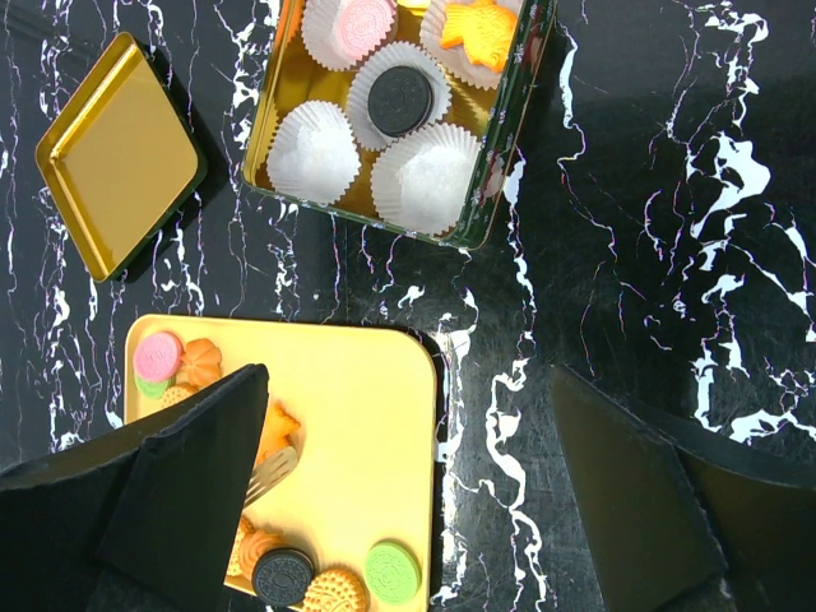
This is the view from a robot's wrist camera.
**Align with the pink cookie @ column 157, row 357: left or right? Answer in a sentence.**
Relative to my fingers, the pink cookie @ column 157, row 357 is on my left.

**How far is it from the fingertips to the orange cookie @ column 335, row 589? Report lengths in mm. Answer in a sentence.**
The straight-line distance between the gripper tips and the orange cookie @ column 335, row 589 is 290mm.

**How far away along the pointing direction is the fish cookie @ column 482, row 26 from the gripper fingertips? Report lengths in mm. Answer in a sentence.**
The forward distance from the fingertips along the approach axis to the fish cookie @ column 482, row 26 is 249mm.

